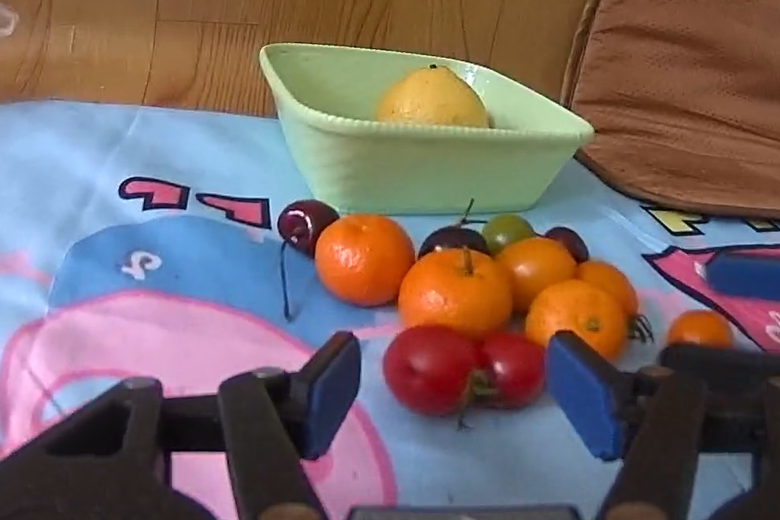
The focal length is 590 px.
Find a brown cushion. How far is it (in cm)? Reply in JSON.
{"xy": [712, 59], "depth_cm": 49.8}
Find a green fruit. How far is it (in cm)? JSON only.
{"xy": [507, 230], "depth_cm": 25.6}
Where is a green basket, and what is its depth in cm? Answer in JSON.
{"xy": [367, 166], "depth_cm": 25.7}
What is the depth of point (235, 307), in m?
0.20
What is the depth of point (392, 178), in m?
0.27
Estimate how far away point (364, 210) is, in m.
0.28
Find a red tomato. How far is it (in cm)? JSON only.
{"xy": [428, 364], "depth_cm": 17.4}
